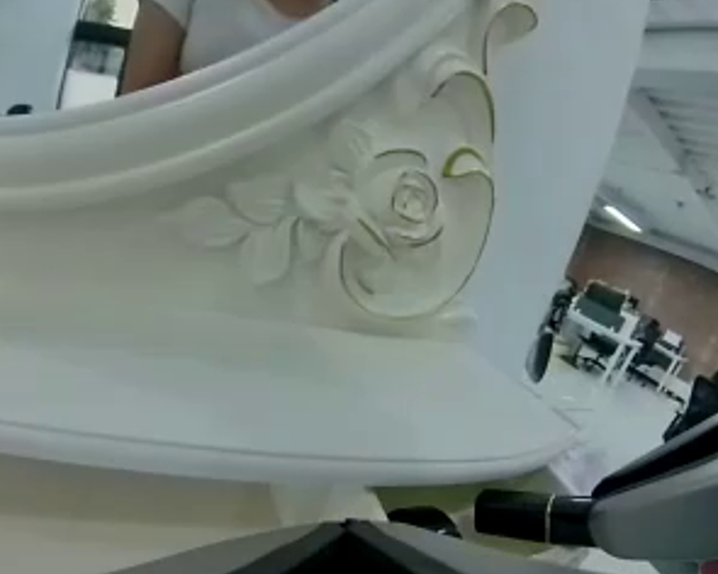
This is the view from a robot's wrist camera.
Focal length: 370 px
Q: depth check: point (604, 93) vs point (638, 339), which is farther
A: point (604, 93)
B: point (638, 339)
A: B
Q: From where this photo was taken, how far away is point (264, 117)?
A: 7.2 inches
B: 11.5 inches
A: A
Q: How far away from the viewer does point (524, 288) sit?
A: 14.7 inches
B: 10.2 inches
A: A
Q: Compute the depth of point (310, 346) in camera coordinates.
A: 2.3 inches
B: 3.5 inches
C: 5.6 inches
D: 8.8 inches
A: D
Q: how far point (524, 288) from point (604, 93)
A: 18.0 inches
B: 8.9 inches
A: B
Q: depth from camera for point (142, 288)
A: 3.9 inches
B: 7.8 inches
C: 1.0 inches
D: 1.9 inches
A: B
